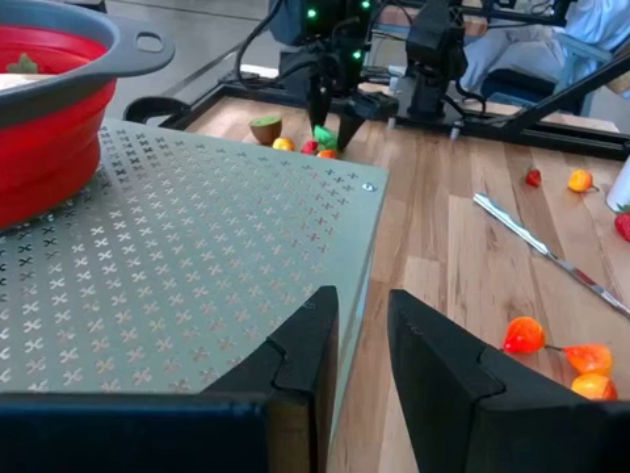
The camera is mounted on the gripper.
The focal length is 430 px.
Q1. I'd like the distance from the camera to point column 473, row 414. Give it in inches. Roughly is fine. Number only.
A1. 2

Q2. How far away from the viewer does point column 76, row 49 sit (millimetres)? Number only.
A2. 276

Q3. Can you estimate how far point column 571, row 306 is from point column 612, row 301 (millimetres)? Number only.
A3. 45

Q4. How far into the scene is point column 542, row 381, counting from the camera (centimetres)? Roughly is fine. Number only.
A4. 6

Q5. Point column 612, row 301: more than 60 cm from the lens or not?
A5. No.

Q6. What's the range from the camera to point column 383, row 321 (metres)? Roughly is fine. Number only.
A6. 0.39

